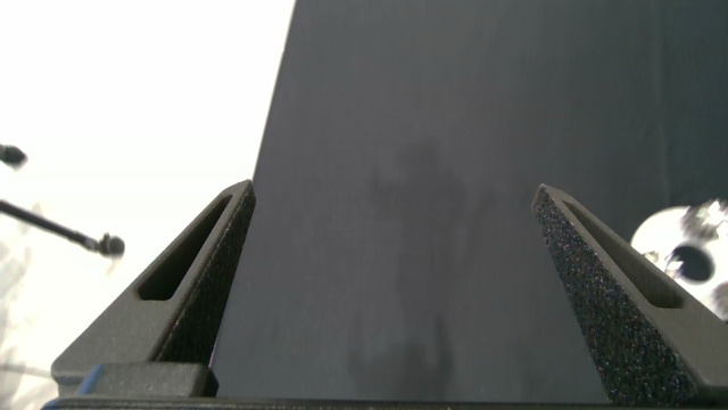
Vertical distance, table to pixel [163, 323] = 44.1 cm
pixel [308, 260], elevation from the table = 0.0 cm
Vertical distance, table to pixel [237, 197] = 41.2 cm
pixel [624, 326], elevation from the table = 42.1 cm
